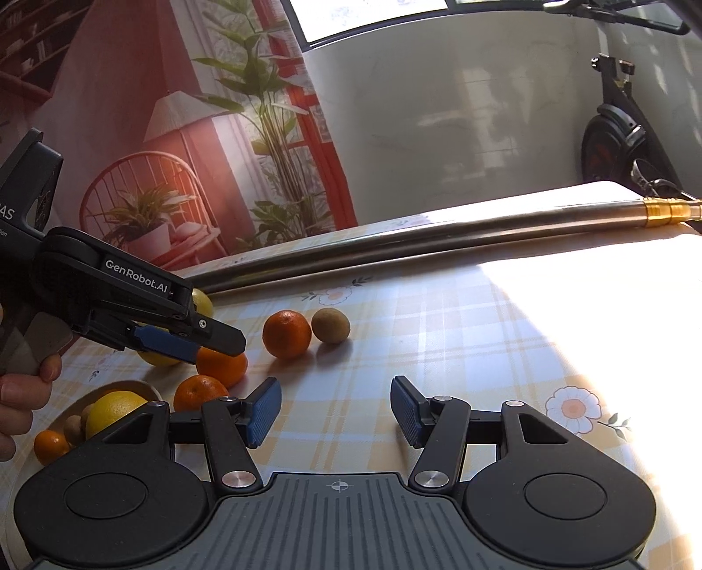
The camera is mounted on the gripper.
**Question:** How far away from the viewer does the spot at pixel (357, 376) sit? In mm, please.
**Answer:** 203 millimeters.

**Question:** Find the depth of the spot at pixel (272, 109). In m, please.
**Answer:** 0.934 meters.

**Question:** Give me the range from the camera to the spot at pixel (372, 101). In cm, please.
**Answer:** 111.8 centimeters.

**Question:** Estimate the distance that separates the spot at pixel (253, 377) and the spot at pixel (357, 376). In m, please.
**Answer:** 0.082 meters.

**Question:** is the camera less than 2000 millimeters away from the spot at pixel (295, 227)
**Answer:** Yep.

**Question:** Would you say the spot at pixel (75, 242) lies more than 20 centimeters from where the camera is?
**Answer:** Nope.

